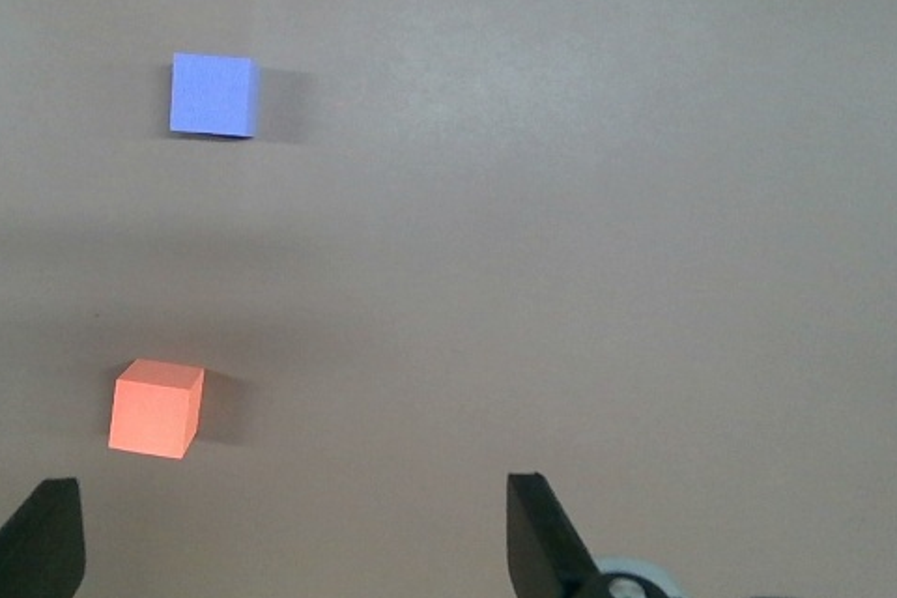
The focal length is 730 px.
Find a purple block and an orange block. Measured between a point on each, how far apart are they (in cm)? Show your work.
Purple block: at (210, 92), depth ≈ 56.2 cm
Orange block: at (156, 412), depth ≈ 59.3 cm
Offset across the image ≈ 26.2 cm
Depth offset = 59.3 − 56.2 = 3.1 cm
Straight-line distance = √(offset across the image² + depth offset²) = √(26.2² + 3.1²) = 26.4 cm
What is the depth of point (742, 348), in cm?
64.2
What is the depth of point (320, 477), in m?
0.66
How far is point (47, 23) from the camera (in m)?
0.61
